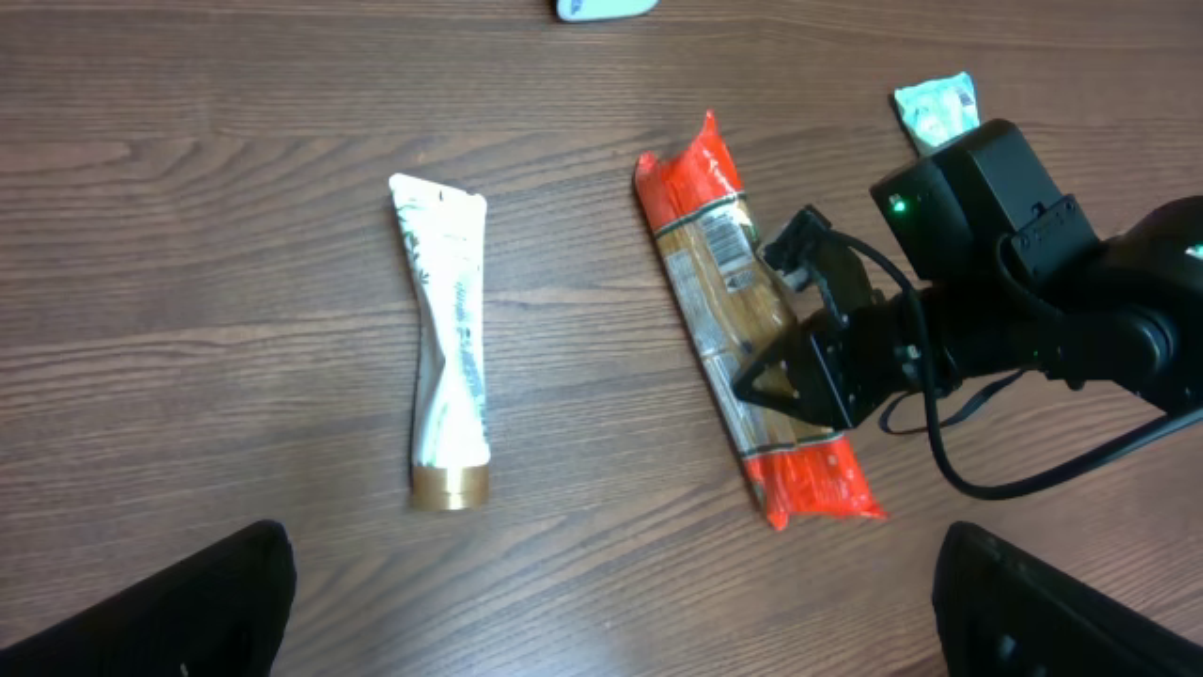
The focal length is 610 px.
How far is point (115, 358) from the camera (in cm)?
36.6
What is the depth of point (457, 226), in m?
0.404
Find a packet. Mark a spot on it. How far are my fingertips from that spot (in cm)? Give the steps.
Where the fingertips would meet: pixel (597, 556), depth ≈ 9.5 cm
Packet: pixel (803, 472), depth ≈ 44.6 cm
Ahead = object depth - fingertip depth = 44.6 - 9.5 = 35.1 cm
Right of the fingertips ≈ 14.7 cm
Down from the fingertips ≈ 6.3 cm
Straight-line distance = √(ahead² + right² + down²) = √(35.1² + 14.7² + 6.3²) = 38.6 cm
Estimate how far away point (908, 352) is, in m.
0.342
